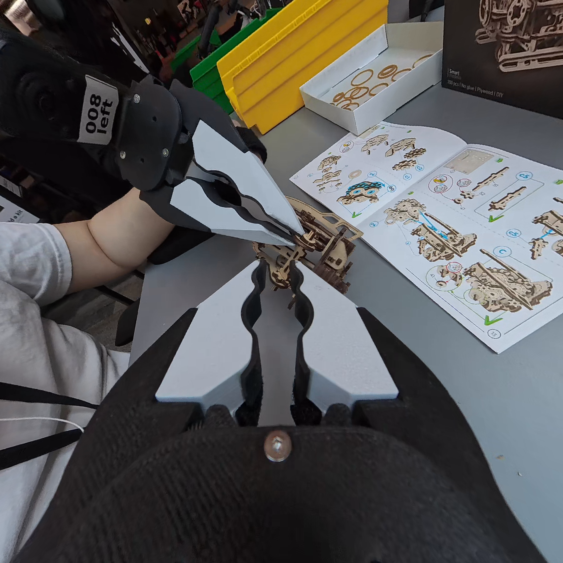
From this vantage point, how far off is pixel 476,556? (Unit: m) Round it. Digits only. 0.04
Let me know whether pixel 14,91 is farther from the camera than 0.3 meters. No
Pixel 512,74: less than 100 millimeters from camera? No
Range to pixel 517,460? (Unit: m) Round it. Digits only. 0.12
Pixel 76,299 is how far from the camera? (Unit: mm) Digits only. 2110
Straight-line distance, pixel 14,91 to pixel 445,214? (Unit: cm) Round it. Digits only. 29
